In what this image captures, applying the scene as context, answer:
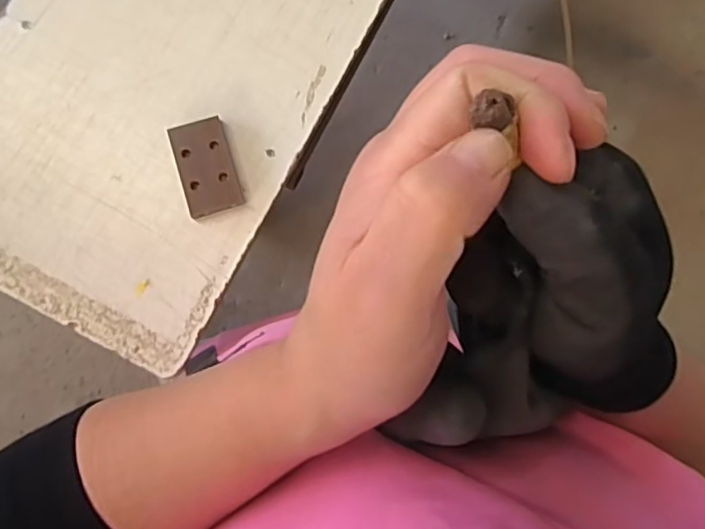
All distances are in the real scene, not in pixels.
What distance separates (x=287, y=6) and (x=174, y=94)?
17.0 centimetres

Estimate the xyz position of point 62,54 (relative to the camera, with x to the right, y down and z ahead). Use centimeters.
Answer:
(-33.8, -24.5, 65.0)

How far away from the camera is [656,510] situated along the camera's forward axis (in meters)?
0.247

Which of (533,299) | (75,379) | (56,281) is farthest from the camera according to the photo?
(75,379)

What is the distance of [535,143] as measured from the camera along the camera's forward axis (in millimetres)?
160

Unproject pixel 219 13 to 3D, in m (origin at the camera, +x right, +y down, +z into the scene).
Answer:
(-0.159, -0.299, 0.663)

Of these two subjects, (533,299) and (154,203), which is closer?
(533,299)

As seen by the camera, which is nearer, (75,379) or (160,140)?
(160,140)

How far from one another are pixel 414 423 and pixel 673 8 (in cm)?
168.1

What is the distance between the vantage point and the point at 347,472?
230mm

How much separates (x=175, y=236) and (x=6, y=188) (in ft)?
0.643

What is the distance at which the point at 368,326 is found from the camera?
157 mm

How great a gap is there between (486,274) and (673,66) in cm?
160.9

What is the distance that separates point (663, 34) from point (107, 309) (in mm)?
1532

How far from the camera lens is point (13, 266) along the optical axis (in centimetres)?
62.6

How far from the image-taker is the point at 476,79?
0.165 m

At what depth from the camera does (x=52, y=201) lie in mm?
633

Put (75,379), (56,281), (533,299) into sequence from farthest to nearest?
(75,379) → (56,281) → (533,299)

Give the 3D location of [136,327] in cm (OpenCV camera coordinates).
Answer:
(-23.1, 6.4, 63.2)

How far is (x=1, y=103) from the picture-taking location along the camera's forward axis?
0.639m

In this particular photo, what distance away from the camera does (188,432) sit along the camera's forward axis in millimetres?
211

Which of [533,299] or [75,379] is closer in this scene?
[533,299]

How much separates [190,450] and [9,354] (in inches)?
50.69
